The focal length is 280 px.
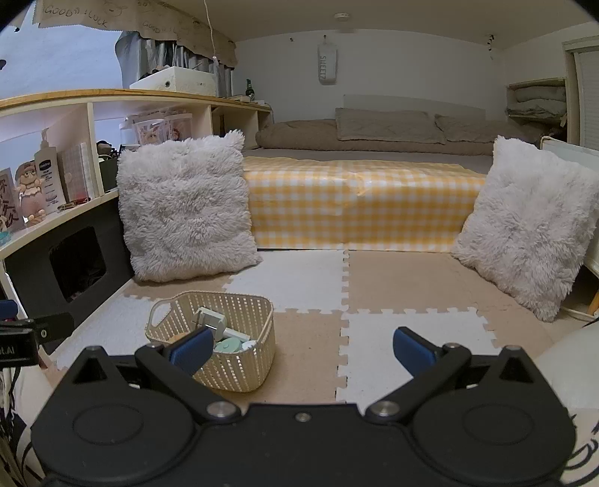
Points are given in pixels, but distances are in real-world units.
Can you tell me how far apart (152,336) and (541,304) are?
0.736 meters

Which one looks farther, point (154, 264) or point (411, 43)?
point (411, 43)

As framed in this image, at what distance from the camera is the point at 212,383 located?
366 mm

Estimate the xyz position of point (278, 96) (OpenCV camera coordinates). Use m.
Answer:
(-0.205, -1.264, 1.882)

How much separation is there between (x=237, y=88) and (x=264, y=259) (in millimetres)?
1817

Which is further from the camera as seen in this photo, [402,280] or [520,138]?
[520,138]

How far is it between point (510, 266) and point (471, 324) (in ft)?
0.596

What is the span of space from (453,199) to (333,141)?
3.866 feet

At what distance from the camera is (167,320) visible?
16.84 inches

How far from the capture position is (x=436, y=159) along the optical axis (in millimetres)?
1516

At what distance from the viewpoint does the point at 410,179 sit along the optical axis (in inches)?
26.65

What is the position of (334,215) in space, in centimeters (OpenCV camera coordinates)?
(7.9, -11.9, 74.3)

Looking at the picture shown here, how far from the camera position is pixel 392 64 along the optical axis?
5.382ft

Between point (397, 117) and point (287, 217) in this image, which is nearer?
point (287, 217)

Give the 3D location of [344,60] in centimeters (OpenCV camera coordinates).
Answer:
(29.6, -148.8, 168.4)

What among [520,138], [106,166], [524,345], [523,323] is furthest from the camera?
[520,138]

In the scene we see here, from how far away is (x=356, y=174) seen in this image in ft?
2.321

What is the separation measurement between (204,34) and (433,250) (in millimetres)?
1810

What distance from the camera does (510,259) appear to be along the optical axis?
502 millimetres

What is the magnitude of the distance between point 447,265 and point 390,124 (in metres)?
1.347

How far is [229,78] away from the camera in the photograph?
1.814 m

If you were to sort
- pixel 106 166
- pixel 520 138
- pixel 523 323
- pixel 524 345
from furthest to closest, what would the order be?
pixel 520 138, pixel 106 166, pixel 523 323, pixel 524 345

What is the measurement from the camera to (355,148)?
165.0cm
